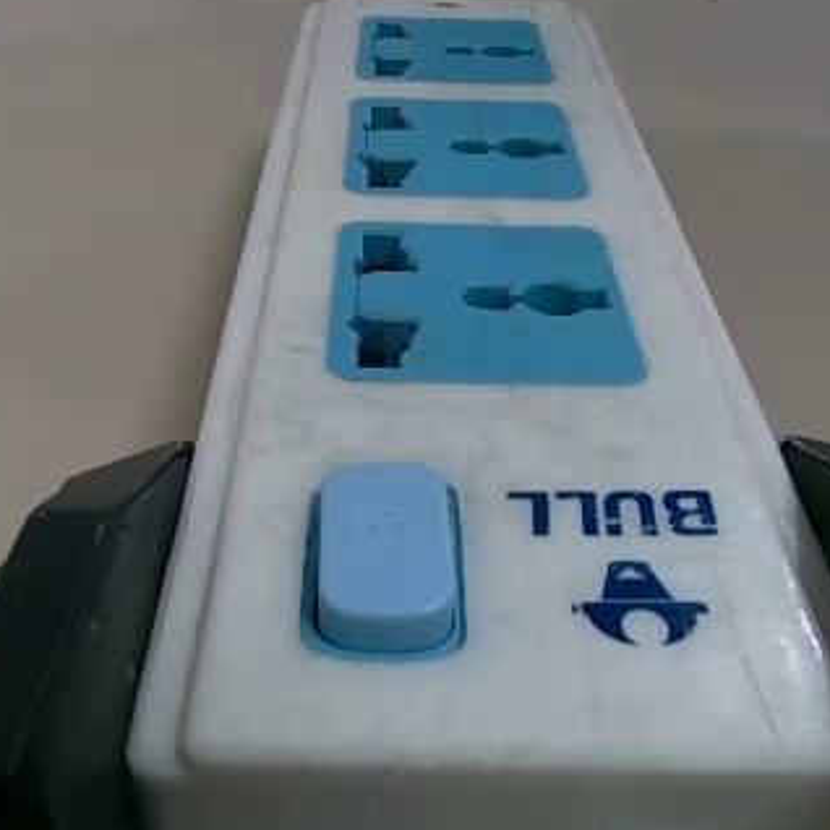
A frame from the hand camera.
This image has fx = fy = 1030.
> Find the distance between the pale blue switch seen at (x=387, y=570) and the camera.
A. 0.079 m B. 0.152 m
A
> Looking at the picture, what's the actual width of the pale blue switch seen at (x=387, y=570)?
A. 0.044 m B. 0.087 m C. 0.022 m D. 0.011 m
D
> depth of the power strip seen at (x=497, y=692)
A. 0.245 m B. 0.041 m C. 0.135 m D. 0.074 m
D
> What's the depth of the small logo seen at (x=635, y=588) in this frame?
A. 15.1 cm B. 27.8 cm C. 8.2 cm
C
